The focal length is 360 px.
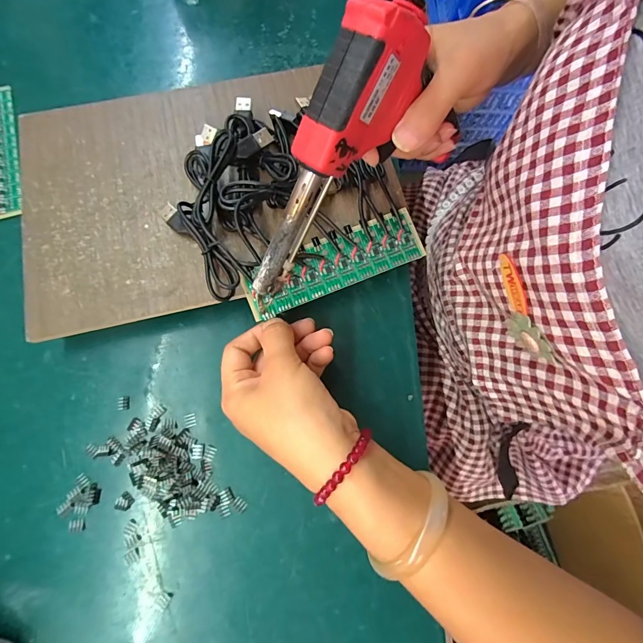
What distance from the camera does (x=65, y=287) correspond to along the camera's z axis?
26.6cm

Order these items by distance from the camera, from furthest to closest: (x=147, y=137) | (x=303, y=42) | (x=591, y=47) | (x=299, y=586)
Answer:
(x=303, y=42) → (x=147, y=137) → (x=299, y=586) → (x=591, y=47)

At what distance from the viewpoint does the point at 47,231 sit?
0.899 feet

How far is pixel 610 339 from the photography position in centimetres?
17.0

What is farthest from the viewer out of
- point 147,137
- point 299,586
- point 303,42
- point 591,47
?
point 303,42

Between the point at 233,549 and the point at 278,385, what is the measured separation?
136 mm

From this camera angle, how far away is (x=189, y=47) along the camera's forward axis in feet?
1.15

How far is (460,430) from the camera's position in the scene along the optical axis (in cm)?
37.6

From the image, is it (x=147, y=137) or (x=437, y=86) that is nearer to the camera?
(x=437, y=86)

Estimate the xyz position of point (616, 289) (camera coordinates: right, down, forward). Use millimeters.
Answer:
(135, -15, 162)

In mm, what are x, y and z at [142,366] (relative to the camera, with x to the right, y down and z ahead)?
(-142, 34, 288)

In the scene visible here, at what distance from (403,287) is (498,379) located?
0.10 metres

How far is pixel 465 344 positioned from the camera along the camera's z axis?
0.30m

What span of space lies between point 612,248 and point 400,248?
14.1 cm

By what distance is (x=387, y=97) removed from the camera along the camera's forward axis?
188mm

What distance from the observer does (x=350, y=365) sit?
0.967ft

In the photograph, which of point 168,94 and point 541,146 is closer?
point 541,146

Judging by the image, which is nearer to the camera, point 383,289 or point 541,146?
point 541,146

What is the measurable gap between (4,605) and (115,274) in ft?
0.76

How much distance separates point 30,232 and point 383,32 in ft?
0.94

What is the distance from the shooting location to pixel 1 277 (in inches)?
11.76

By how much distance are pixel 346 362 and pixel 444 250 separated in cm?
16.8

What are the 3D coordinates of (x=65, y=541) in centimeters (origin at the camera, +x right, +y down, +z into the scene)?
(-17.8, 15.2, 26.0)
